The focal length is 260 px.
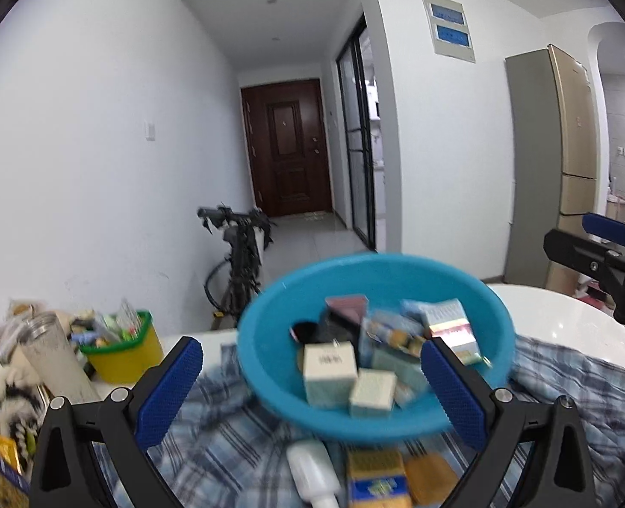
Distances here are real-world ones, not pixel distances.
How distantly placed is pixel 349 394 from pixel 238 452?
0.481 feet

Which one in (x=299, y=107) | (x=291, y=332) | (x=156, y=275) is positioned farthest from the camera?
(x=299, y=107)

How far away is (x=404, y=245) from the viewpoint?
154.9cm

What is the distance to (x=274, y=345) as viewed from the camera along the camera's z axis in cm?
33.0

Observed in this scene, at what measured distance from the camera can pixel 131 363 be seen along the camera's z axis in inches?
11.87

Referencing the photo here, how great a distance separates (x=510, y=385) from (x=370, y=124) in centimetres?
234.3

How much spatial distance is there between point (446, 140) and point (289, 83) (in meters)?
2.99

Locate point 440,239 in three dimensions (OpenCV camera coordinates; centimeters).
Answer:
(82.6, -9.7, 154.9)

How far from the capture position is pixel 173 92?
3.800 feet

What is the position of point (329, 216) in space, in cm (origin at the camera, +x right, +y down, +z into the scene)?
(26.6, -57.6, 402.0)

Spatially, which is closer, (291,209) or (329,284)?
(329,284)

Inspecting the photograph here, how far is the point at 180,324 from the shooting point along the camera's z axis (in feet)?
3.73

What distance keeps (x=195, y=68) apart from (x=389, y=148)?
154.7 cm

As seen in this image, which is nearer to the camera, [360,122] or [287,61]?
[360,122]

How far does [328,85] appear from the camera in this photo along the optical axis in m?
2.97

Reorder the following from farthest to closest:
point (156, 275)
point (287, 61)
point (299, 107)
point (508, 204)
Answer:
1. point (299, 107)
2. point (287, 61)
3. point (508, 204)
4. point (156, 275)

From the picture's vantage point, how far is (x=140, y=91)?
816 millimetres

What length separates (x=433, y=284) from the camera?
0.39m

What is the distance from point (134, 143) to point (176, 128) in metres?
0.50

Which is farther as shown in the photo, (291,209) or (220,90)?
(291,209)

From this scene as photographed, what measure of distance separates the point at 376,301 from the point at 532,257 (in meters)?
1.67

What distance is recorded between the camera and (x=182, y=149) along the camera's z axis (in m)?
1.35

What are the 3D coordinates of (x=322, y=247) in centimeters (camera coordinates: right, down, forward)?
(11.4, -7.2, 286.4)
